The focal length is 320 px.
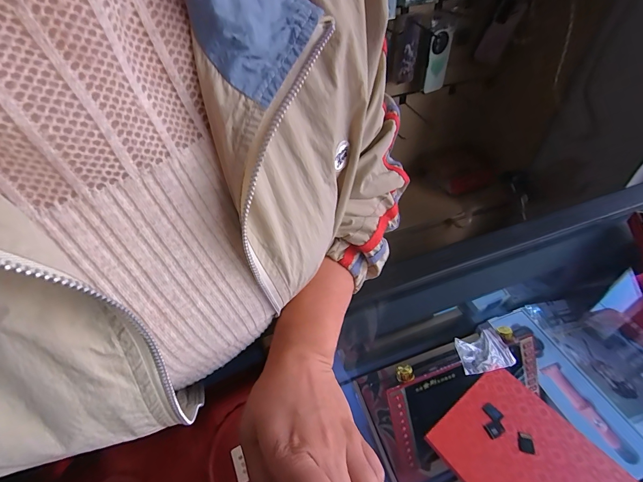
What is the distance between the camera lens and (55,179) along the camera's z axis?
0.13 meters

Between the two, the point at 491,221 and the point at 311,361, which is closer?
the point at 311,361

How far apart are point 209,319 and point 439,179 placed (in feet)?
3.71

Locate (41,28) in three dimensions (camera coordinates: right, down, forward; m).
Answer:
(-0.097, -0.073, 0.107)

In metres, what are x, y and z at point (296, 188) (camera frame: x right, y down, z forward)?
(-0.016, -0.033, 0.202)

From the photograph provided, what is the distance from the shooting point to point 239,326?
0.22 m

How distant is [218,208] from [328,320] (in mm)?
160

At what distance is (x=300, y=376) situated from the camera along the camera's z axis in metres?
0.26

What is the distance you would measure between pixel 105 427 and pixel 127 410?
13mm

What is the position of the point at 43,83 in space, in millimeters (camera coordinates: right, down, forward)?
(-98, -56, 110)

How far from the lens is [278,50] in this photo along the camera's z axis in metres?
0.15

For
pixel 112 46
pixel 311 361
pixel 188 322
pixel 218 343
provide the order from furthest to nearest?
pixel 311 361, pixel 218 343, pixel 188 322, pixel 112 46

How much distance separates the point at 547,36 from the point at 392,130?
2.270ft

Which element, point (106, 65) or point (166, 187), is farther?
point (166, 187)

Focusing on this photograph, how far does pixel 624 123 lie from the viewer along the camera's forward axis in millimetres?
835

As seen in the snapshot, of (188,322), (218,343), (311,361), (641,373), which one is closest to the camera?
(188,322)

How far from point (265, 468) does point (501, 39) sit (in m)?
1.11

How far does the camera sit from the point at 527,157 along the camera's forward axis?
0.89 metres

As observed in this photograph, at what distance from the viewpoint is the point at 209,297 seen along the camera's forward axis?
192 millimetres

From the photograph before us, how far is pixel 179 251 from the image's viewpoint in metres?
0.17

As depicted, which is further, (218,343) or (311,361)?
(311,361)

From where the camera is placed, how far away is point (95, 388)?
0.15m

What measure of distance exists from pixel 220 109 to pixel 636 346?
77.4cm
